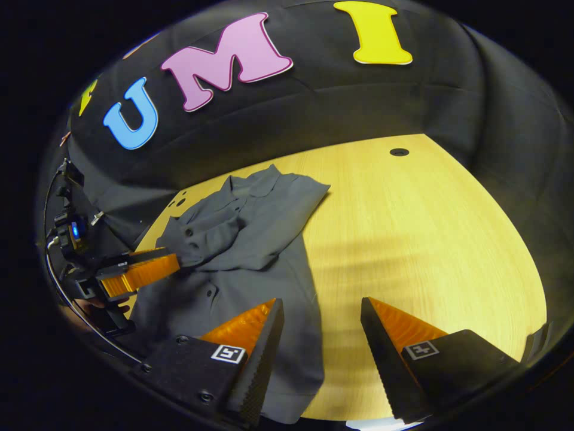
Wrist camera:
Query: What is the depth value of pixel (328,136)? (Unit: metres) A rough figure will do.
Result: approx. 0.56 m
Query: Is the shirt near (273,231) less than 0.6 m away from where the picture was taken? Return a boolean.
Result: true
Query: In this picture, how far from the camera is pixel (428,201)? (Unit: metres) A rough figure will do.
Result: approx. 0.27 m
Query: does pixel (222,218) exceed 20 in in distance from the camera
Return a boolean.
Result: false
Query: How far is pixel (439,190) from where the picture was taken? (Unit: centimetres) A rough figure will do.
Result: approx. 28 cm
